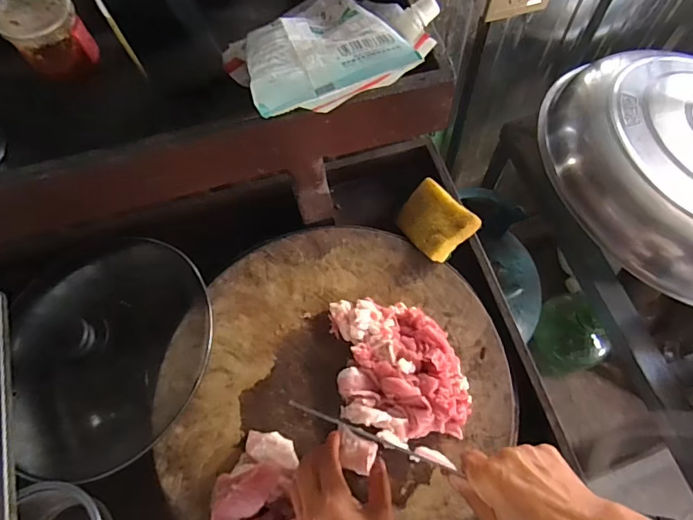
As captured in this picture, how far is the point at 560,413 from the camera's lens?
121.1 centimetres

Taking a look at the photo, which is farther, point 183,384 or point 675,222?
point 675,222

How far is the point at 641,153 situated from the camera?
61.4 centimetres

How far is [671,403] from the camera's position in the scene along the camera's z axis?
63.1cm

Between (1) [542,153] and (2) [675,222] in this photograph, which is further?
(1) [542,153]

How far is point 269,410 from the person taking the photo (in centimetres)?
51.5

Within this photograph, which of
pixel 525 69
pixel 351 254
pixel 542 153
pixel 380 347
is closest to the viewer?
pixel 380 347

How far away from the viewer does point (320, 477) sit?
425 mm

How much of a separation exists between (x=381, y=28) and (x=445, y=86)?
66 mm

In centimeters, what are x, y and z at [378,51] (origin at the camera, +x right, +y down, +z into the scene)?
(2.2, -14.4, 32.3)

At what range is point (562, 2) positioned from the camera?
685mm

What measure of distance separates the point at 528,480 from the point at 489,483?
0.028 m

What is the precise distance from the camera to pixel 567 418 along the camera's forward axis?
119.8 cm

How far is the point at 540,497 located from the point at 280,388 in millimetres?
275

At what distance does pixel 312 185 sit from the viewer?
50.5cm

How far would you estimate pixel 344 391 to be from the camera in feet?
1.654

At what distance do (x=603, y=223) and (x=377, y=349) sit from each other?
1.235 feet

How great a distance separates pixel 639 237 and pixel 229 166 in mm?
559

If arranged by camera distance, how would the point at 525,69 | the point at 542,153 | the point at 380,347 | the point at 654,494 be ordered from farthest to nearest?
1. the point at 654,494
2. the point at 525,69
3. the point at 542,153
4. the point at 380,347

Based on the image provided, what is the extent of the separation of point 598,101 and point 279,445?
0.626m

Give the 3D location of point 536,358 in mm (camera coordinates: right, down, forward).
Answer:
(451, 231, 1125)

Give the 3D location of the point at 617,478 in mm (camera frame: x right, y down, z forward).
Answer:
(646, 520, 1134)

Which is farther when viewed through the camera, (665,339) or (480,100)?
(665,339)
